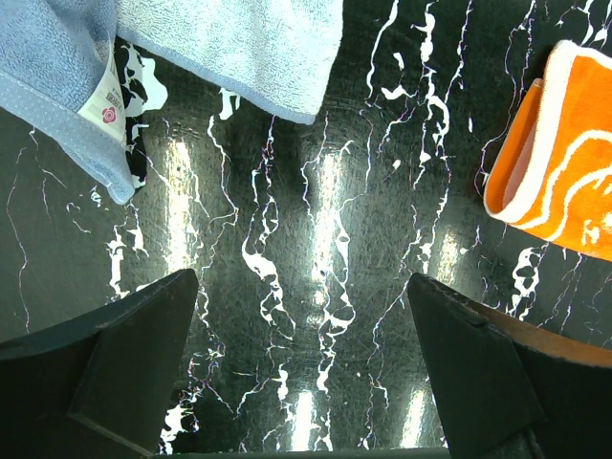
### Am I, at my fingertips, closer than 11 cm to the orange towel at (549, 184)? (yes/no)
no

